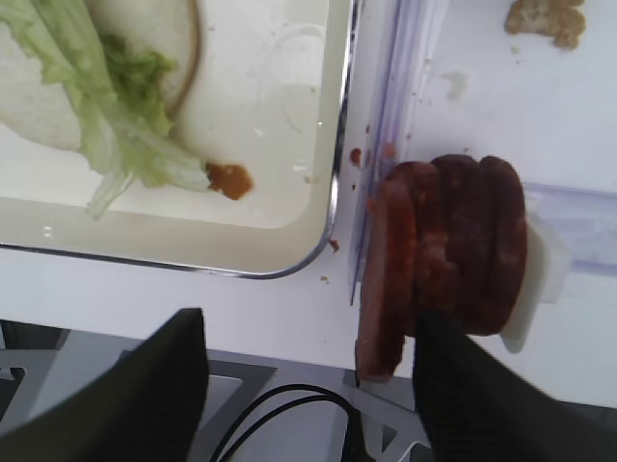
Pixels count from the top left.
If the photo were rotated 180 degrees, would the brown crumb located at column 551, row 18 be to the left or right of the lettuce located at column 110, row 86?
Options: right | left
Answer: left
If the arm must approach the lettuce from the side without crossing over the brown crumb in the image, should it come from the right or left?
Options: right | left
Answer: left
